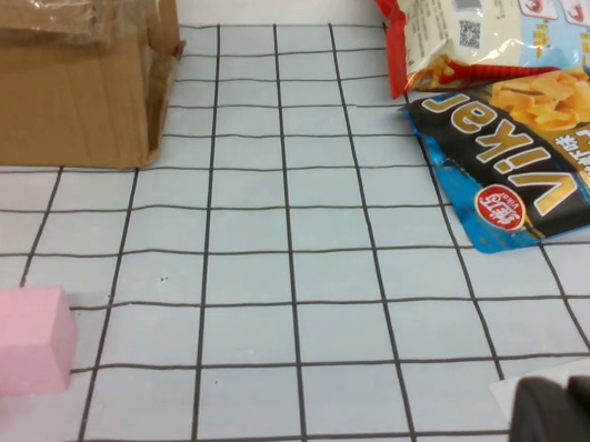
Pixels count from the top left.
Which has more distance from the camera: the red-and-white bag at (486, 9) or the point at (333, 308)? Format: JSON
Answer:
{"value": "red-and-white bag at (486, 9)"}
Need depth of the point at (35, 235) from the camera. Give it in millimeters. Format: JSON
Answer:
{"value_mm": 395}
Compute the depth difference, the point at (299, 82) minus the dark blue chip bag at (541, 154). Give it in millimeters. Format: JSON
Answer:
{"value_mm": 115}
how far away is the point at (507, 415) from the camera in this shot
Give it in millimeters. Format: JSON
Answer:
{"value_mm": 321}
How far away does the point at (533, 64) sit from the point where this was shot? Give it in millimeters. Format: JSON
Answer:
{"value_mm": 489}
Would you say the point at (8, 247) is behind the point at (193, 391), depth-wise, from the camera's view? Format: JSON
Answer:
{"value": true}
